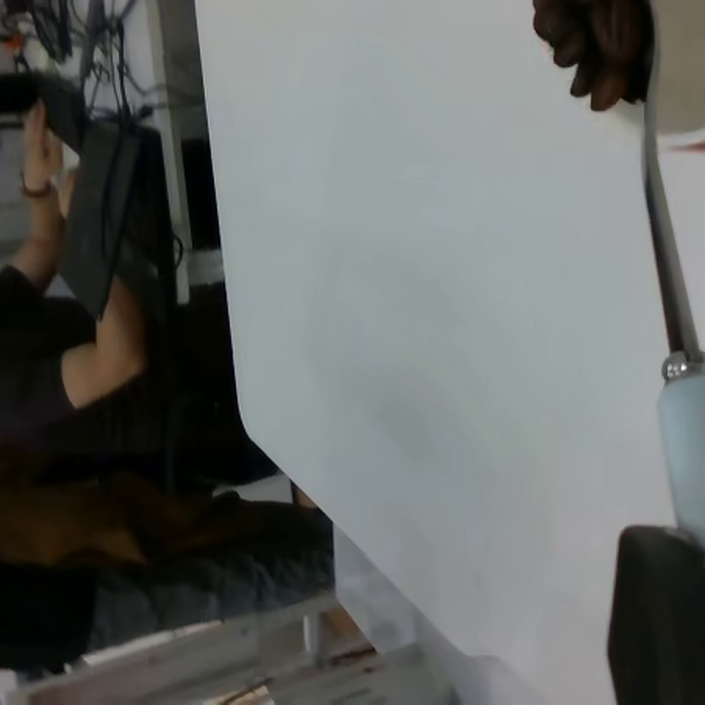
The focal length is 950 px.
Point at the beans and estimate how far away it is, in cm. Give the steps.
Position in the image: (593, 16)
Edges: (536, 32), (652, 32)
Size in pixels = 652 - 536 = 116 px
Actual size: about 3.0 cm
Distance = focal length * actual size / size in pixels = 950 * 3.0 / 116 = 24.6 cm
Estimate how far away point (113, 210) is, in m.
1.247
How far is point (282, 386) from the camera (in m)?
0.744
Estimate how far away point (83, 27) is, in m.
1.466
